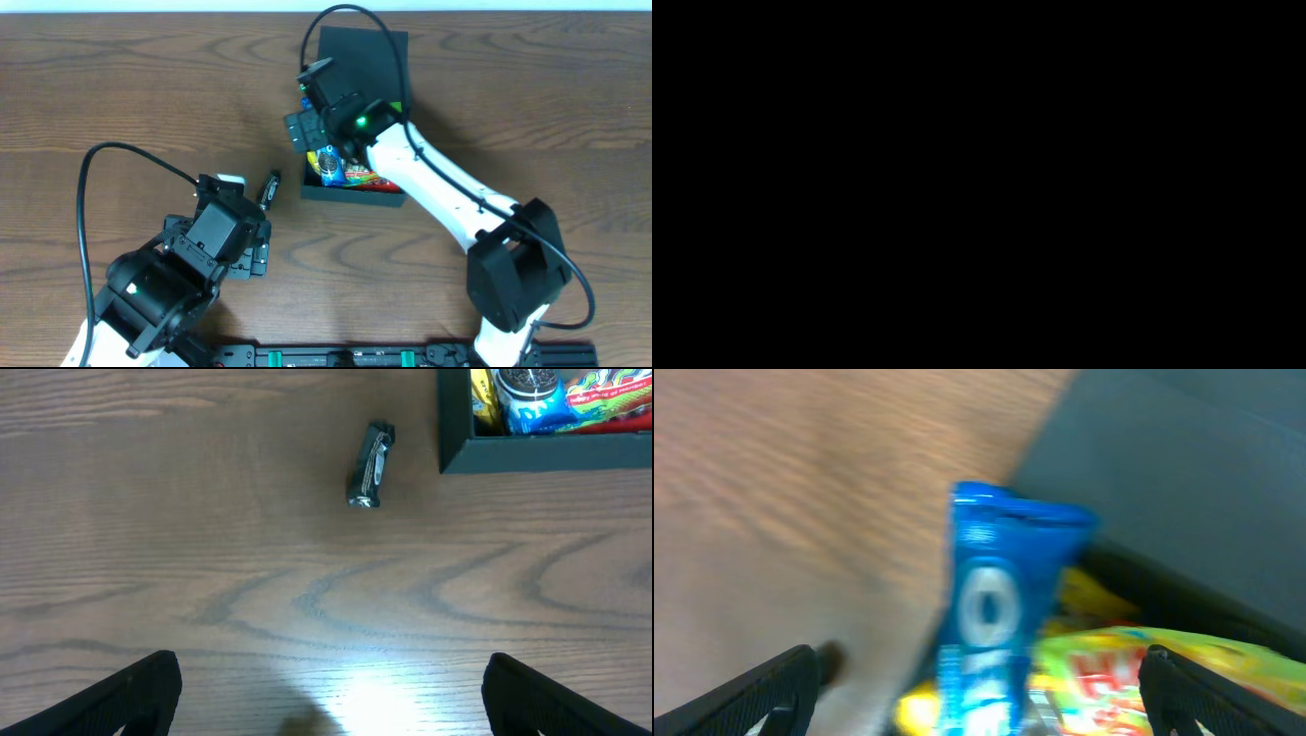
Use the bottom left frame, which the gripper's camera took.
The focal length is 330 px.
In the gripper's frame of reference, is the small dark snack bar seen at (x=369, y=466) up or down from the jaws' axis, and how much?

1.1 cm up

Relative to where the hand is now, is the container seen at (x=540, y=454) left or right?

right

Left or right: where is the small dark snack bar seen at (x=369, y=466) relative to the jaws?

right

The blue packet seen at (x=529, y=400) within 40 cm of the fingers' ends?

yes

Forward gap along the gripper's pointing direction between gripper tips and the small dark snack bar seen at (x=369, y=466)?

23.4 cm

